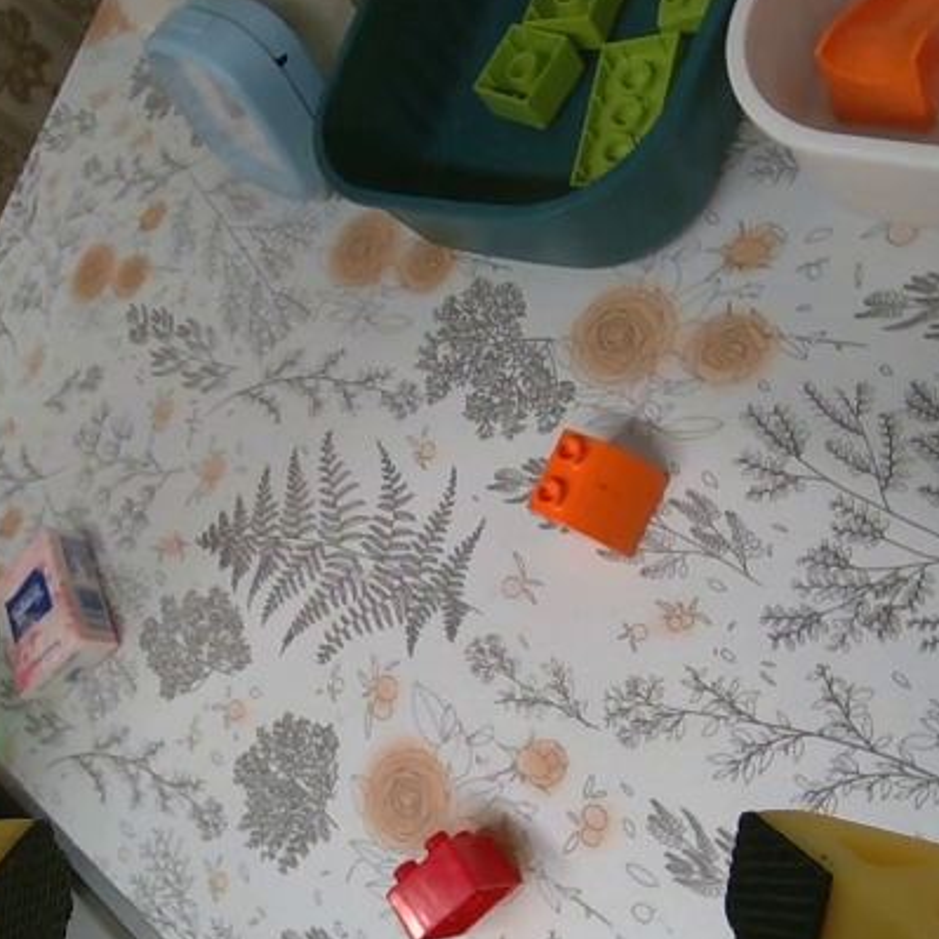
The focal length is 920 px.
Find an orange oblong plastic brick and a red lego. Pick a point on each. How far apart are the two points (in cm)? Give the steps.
Orange oblong plastic brick: at (603, 493), depth: about 31.1 cm
Red lego: at (441, 897), depth: about 29.8 cm
Gap in the image plane: about 14.3 cm
Depth gap = 31.1 - 29.8 = 1.3 cm
Total distance = sqrt(gap in the image plane^2 + depth gap^2) = sqrt(14.3^2 + 1.3^2) = 14.4 cm
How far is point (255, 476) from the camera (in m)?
0.441
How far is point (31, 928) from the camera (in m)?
0.085
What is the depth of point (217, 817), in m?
0.400
